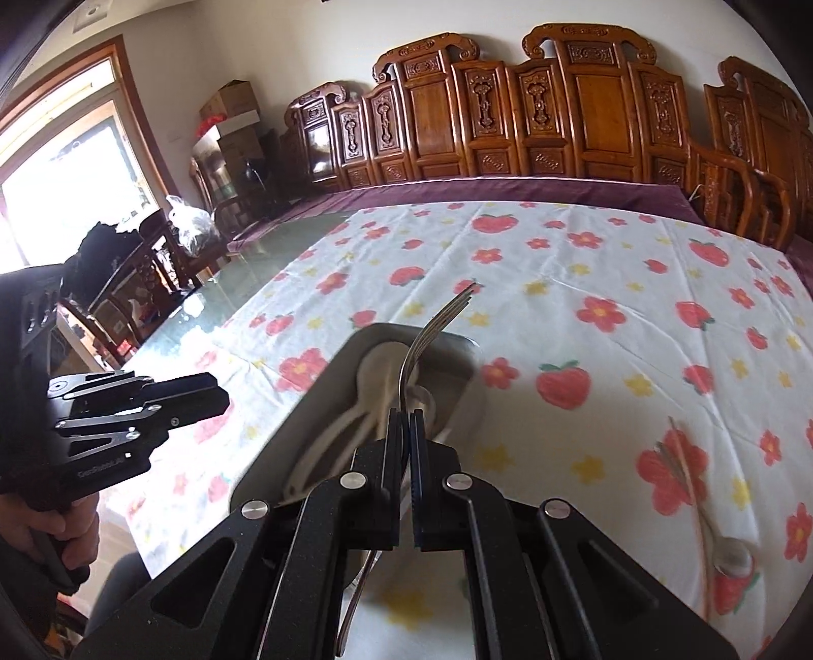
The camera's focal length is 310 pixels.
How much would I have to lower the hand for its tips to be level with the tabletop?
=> 10.8 cm
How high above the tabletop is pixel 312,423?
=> 2.8 cm
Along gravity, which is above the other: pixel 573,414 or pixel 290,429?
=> Pixel 290,429
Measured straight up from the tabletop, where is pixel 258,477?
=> 4.0 cm
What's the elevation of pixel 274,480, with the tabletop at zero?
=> 2.5 cm
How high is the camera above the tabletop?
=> 21.9 cm
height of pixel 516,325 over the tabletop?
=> 0.0 cm
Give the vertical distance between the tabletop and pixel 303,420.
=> 3.9 cm
